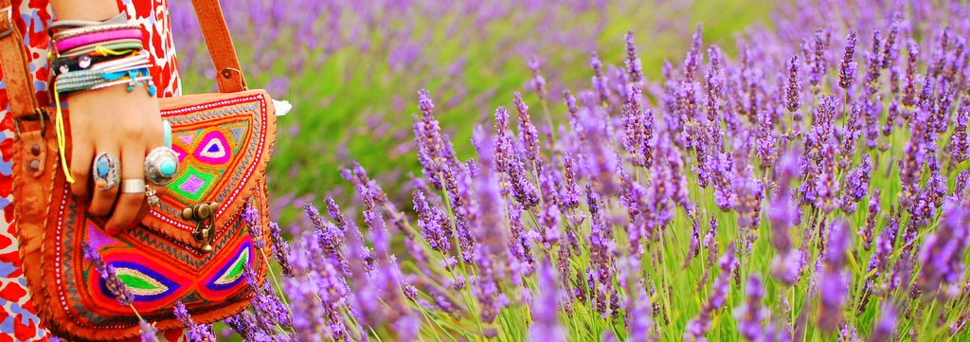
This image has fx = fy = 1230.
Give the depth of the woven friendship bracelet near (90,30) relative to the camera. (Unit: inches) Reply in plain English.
The depth of the woven friendship bracelet near (90,30) is 33.3 in.
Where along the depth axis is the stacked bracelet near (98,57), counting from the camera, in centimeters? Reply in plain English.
Looking through the camera, the stacked bracelet near (98,57) is about 84.3 cm away.
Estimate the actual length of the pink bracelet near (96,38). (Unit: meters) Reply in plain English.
The estimate for the length of the pink bracelet near (96,38) is 0.060 m.
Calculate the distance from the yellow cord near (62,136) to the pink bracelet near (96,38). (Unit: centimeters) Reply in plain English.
The estimated distance from the pink bracelet near (96,38) to the yellow cord near (62,136) is 7.2 cm.
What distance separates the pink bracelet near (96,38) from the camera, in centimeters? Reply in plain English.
The depth of the pink bracelet near (96,38) is 84.8 cm.
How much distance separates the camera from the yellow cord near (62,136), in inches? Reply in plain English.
From the lens, the yellow cord near (62,136) is about 33.2 in away.
